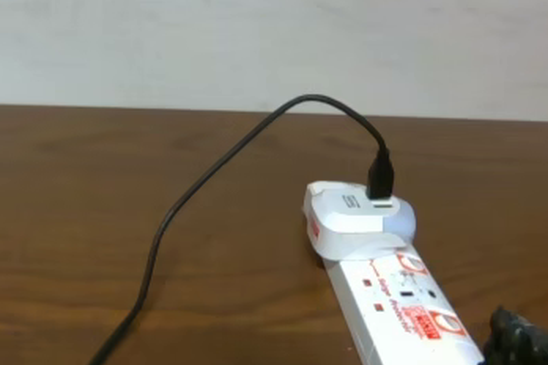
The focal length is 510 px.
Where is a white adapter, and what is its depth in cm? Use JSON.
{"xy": [421, 354], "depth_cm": 27.7}
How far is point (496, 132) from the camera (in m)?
0.609
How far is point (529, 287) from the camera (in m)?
0.370
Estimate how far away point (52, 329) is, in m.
0.314
